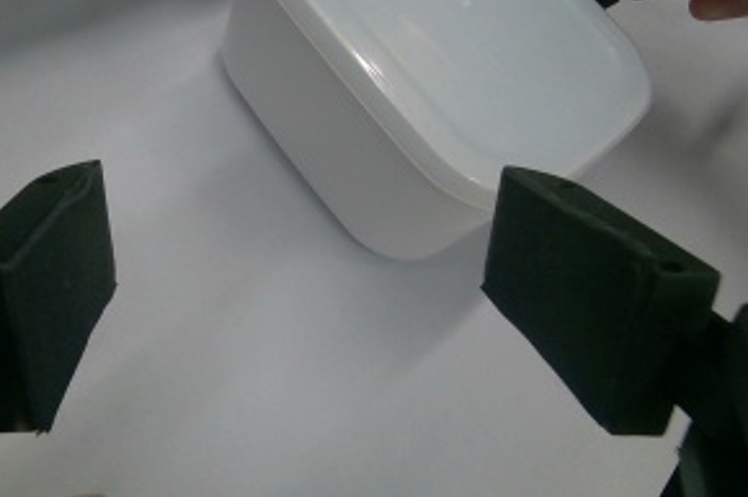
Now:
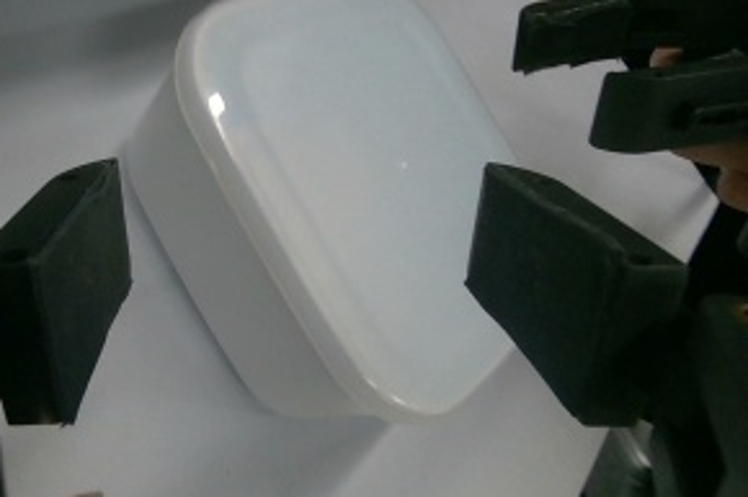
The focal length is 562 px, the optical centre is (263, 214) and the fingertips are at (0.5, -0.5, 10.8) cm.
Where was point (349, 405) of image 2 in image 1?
[467, 215]
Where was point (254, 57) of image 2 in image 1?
out of view
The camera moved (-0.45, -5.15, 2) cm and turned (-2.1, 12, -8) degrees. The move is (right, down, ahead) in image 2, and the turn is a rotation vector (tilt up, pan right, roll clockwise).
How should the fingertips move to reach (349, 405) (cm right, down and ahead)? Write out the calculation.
Match in image 1: (467, 215)
Lens distortion: small
With the camera's turn undone = (467, 215) rotated by (2.1, -12, 8) degrees = (341, 214)
Shift in y = 214 - 405 = -191 px
Pixels from centre = 214 - 214 = 0 px
Depth = (focal length * move down - pixels from centre * move ahead) / shift = (562 * (-5.15) - 0 * 2) / (-191) = (-2894.3 - 0) / (-191) = -2894.3 / (-191) = 15.2 cm
Right of the camera = (x - centre x) * depth / focal length = (349 - 263) * 15.2 / 562 = 2.3 cm
Down from the camera = (y - centre y) * depth / focal length = (405 - 214) * 15.2 / 562 = 5.2 cm
From the fingertips = (right, down, depth) - fingertips = (2.3, 5.2, 15.2) - (0.5, -0.5, 10.8) = (1.8, 5.7, 4.4) cm
Between the fingers? no
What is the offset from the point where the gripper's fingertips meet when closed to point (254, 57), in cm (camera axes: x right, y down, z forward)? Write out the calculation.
Match in image 1: out of view, so can't triangulate
Depth ≈ 14.5 cm
Right of the camera = (x - centre x) * depth / focal length = (254 - 263) * 14.5 / 562 = -0.2 cm
Down from the camera = (y - centre y) * depth / focal length = (57 - 214) * 14.5 / 562 = -4.1 cm
From the fingertips = (right, down, depth) - fingertips = (-0.2, -4.1, 14.5) - (0.5, -0.5, 10.8) = (-0.7, -3.6, 3.7) cm
Between the fingers? no
